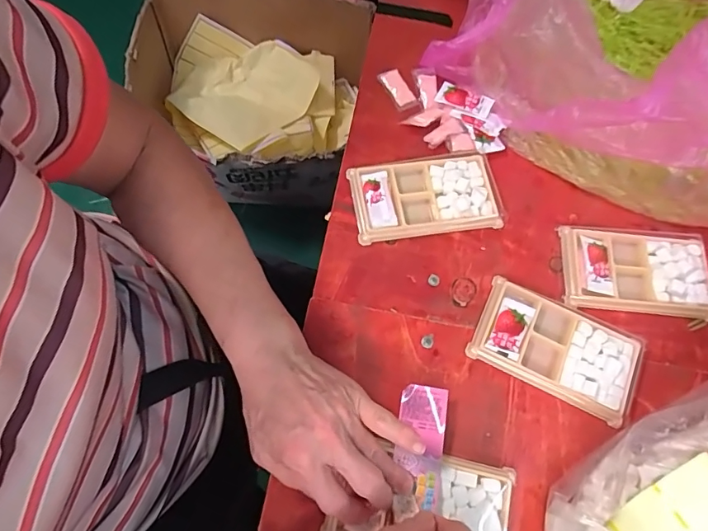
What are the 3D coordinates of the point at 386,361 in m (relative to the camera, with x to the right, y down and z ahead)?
(0.028, 0.081, 0.399)

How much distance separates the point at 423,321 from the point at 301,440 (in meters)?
0.157

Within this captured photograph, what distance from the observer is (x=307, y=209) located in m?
1.173

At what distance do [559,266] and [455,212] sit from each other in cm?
11.1

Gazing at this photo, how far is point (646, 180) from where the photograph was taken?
0.440 meters

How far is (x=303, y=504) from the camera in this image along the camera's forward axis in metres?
0.359

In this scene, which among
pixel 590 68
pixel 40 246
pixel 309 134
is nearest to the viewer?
pixel 40 246

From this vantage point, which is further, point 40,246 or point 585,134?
point 585,134

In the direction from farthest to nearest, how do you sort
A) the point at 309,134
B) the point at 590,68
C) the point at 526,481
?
1. the point at 309,134
2. the point at 590,68
3. the point at 526,481

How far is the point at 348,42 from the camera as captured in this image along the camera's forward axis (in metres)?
1.120

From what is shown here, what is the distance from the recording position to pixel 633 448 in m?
0.354

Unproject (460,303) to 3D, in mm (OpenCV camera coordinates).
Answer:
(96, 35, 427)

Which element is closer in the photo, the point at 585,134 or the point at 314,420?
the point at 314,420

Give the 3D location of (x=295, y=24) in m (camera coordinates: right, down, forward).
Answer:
(-0.143, -0.585, 1.142)

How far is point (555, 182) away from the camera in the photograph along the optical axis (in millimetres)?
481

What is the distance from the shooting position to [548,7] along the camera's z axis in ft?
1.382

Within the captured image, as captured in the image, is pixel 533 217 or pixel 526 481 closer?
pixel 526 481

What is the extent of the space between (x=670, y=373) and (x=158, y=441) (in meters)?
0.435

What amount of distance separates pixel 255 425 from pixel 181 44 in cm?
116.6

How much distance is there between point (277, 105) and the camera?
3.862 ft

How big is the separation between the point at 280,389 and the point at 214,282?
0.297 feet

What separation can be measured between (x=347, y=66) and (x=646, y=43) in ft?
2.741

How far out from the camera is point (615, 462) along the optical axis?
13.90 inches
